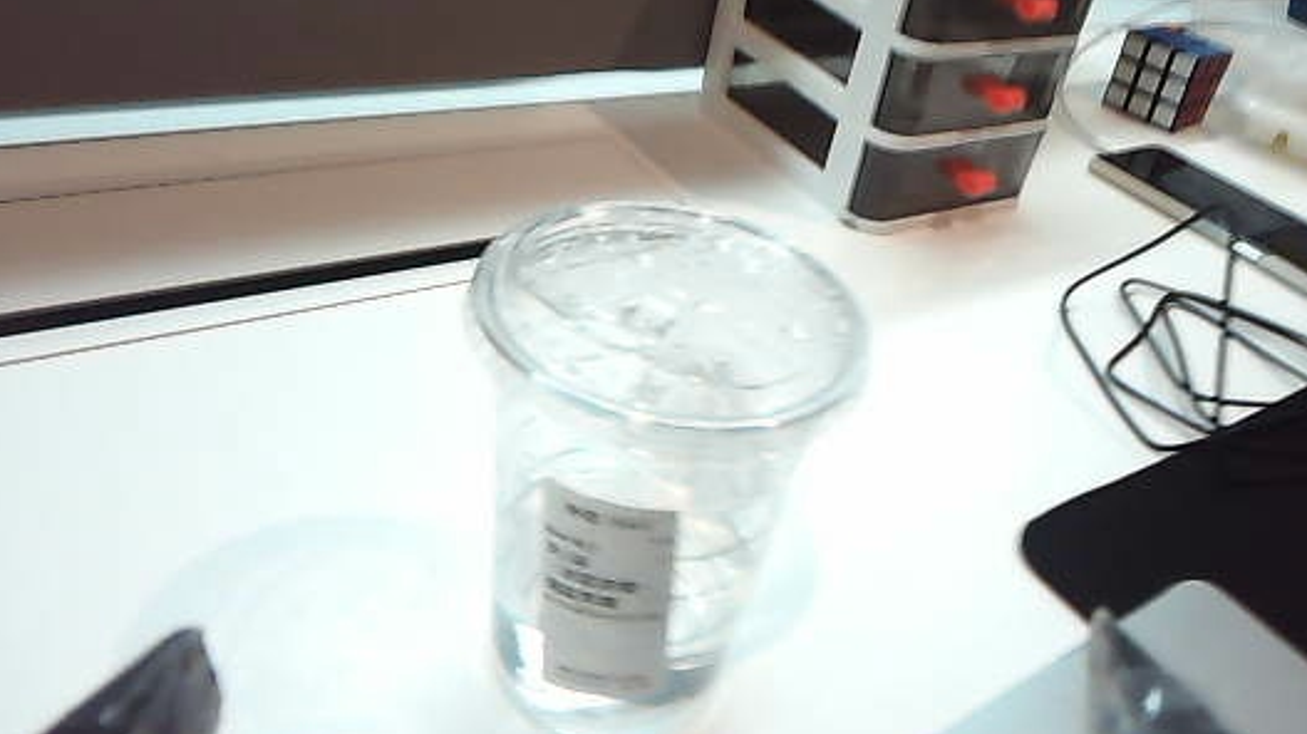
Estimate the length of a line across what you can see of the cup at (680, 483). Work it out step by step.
Actual size ~ 13.1 cm
Edges: (659, 203), (696, 695)
Size in the image = sqrt((696 - 659)**2 + (695 - 203)**2) = 493 px
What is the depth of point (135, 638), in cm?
29.2
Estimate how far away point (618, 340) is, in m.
0.246
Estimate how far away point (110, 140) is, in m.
0.505
